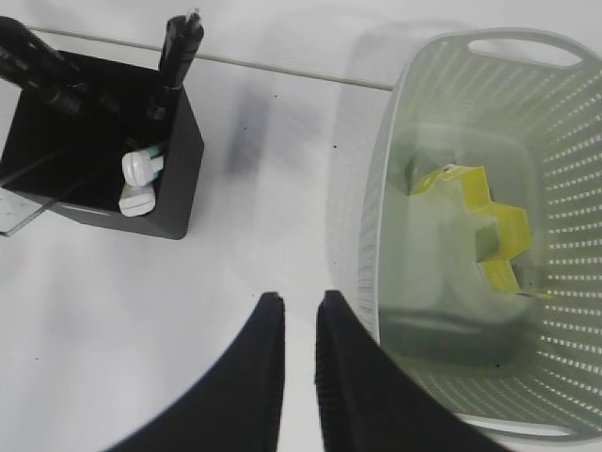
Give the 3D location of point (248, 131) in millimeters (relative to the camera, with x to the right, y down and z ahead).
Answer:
(-40, -56, 339)

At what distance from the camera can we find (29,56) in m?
0.22

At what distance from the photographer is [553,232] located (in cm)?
33.2

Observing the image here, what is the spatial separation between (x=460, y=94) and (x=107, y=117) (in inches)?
8.95

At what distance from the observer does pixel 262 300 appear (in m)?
0.11

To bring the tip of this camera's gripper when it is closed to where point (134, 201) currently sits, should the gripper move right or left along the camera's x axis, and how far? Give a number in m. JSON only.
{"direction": "left", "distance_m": 0.076}

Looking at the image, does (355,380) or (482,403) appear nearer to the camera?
(355,380)

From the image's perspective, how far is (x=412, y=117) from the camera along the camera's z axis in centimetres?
33.8

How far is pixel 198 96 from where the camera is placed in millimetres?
340

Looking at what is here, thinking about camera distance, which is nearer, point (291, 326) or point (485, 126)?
point (291, 326)

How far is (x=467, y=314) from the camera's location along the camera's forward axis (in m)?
0.33

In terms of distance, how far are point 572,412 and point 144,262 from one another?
0.27 metres

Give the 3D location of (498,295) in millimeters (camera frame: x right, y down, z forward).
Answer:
(138, 62, 329)

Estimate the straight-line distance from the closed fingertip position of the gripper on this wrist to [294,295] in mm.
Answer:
203

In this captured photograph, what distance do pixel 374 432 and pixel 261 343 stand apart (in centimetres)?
3.2

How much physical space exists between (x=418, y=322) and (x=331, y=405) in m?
0.25

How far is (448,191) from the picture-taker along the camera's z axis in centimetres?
33.9

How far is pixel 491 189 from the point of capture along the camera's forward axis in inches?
13.61

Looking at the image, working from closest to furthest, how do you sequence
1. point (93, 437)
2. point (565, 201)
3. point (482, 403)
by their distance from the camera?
point (482, 403), point (93, 437), point (565, 201)

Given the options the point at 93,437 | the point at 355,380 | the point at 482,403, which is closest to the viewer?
the point at 355,380

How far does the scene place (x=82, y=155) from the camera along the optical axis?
0.25m

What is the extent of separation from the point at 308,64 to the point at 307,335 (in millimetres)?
200

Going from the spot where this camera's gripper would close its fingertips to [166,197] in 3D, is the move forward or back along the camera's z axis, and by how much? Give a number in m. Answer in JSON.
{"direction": "forward", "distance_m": 0.121}

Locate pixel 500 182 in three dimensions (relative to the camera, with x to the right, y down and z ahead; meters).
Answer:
(0.148, -0.019, 0.348)

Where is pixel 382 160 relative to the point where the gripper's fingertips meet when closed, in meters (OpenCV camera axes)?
(0.045, -0.052, 0.133)

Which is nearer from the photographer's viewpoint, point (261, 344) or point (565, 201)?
point (261, 344)

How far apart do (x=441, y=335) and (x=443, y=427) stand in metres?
0.28
